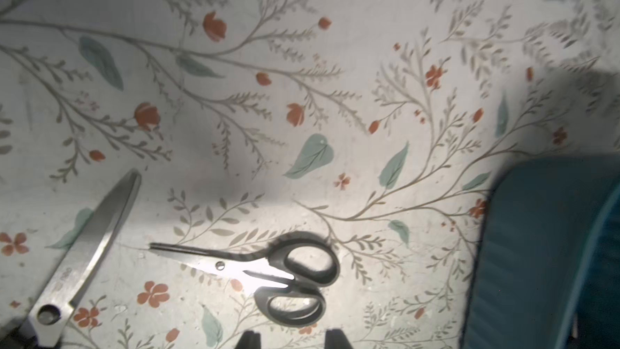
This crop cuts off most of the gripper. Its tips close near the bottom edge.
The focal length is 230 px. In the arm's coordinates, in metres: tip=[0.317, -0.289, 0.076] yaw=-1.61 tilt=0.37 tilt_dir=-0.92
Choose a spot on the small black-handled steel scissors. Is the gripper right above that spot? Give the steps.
Small black-handled steel scissors: pixel (263, 275)
Where the gripper would land: (263, 271)
Error right in the image ≈ 0.000 m
Error up in the image ≈ -0.003 m
Image right, in the arm's axes = (cos(yaw), sin(yaw)) = (cos(-1.61), sin(-1.61)) = (-0.039, -0.999)
Image up, in the arm's axes = (-sin(yaw), cos(yaw)) = (0.999, -0.039)
Move = error right × image right + error up × image up = 0.000 × (-0.039, -0.999) + (-0.003) × (0.999, -0.039) = (-0.003, 0.000) m
New position = tip + move = (0.317, -0.289) + (-0.003, 0.000) = (0.314, -0.289) m
Length of the move = √((-0.003)² + 0.000²) = 0.003 m
Lined up (within 0.02 m)? 0.003 < 0.02, so yes
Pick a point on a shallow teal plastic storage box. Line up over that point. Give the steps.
Shallow teal plastic storage box: pixel (535, 271)
Where the gripper would land: (263, 271)
Error right in the image ≈ 0.170 m
Error up in the image ≈ -0.002 m
Image right, in the arm's axes = (cos(yaw), sin(yaw)) = (cos(-1.61), sin(-1.61)) = (-0.039, -0.999)
Image up, in the arm's axes = (-sin(yaw), cos(yaw)) = (0.999, -0.039)
Move = error right × image right + error up × image up = 0.170 × (-0.039, -0.999) + (-0.002) × (0.999, -0.039) = (-0.009, -0.170) m
New position = tip + move = (0.317, -0.289) + (-0.009, -0.170) = (0.308, -0.459) m
Length of the move = √((-0.009)² + (-0.170)²) = 0.170 m
Lined up already (within 0.02 m)? 0.170 ≥ 0.02, so no
